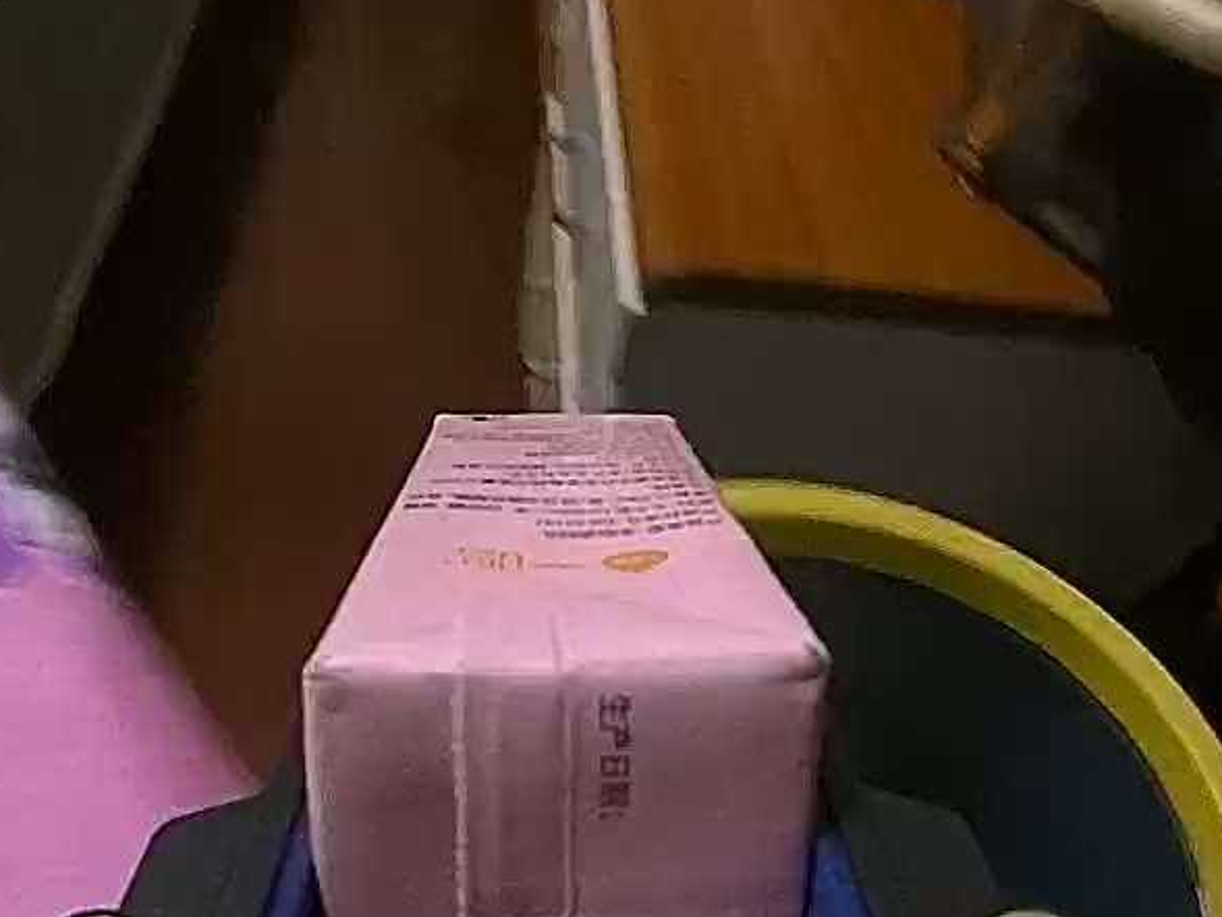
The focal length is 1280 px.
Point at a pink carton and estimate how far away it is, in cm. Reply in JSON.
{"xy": [557, 700], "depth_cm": 8.8}
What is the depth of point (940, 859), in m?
0.086
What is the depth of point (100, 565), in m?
0.248
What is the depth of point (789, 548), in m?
0.349
